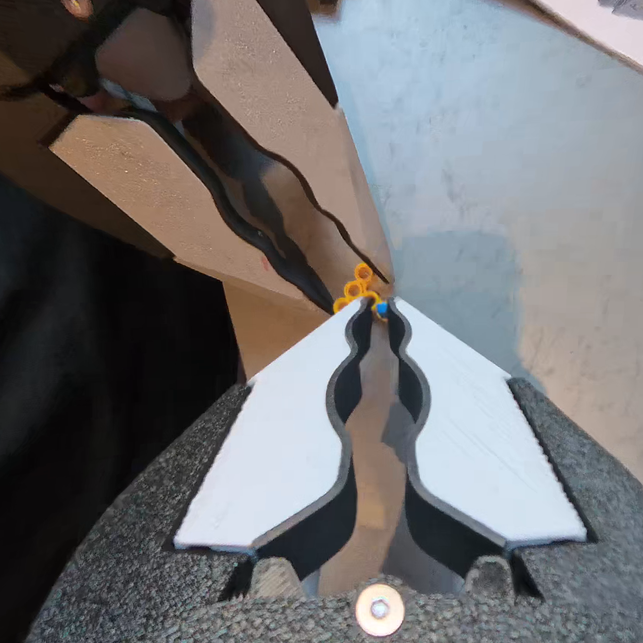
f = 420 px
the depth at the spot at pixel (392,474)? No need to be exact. Approx. 6in
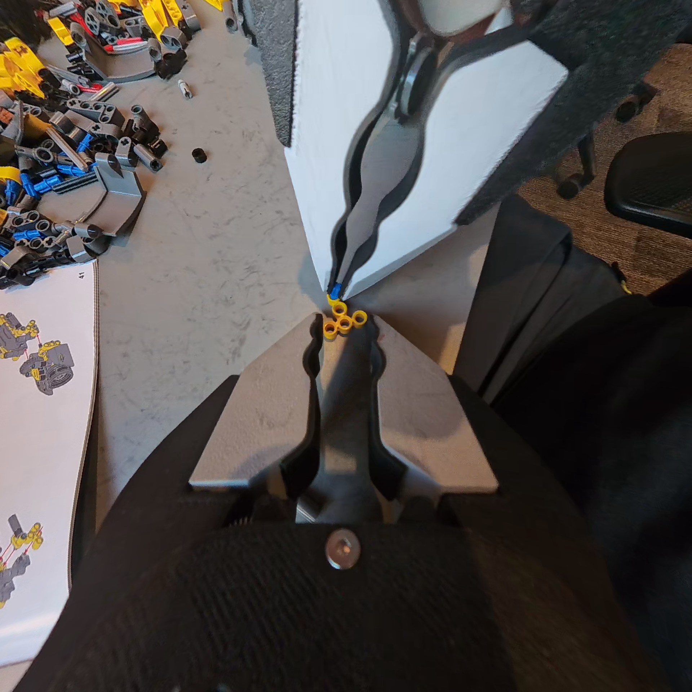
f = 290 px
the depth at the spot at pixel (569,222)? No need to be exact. Approx. 36in
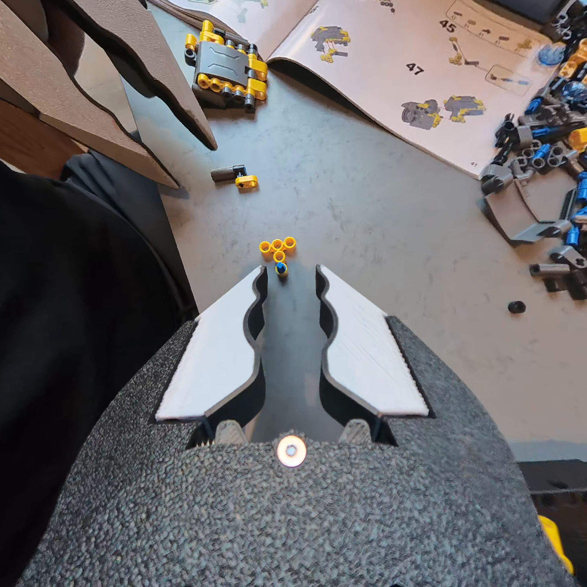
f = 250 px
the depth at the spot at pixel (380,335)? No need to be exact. Approx. 3in
